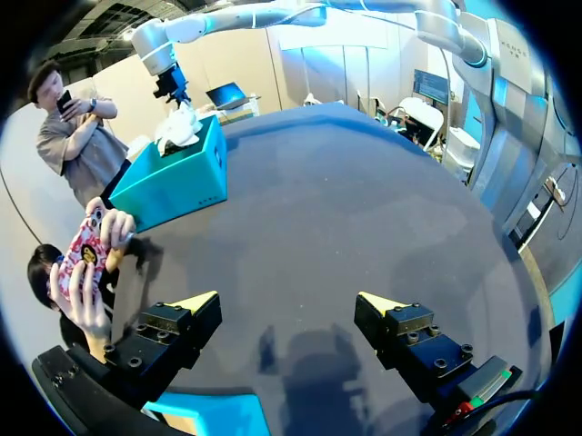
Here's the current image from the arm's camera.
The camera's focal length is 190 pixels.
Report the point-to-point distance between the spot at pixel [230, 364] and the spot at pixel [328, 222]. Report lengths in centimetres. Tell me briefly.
29.8 cm

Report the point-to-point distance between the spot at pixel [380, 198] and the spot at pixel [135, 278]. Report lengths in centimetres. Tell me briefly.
59.0 cm

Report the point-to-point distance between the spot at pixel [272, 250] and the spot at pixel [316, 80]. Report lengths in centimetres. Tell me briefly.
218.9 cm

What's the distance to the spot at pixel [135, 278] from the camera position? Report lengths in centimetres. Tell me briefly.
That's 32.7 cm.

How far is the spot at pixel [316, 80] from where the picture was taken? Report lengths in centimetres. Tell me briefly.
Maybe 172.6 cm.

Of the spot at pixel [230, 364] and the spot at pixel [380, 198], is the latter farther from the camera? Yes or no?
Yes

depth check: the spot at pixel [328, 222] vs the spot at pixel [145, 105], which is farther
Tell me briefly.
I'd go with the spot at pixel [145, 105].

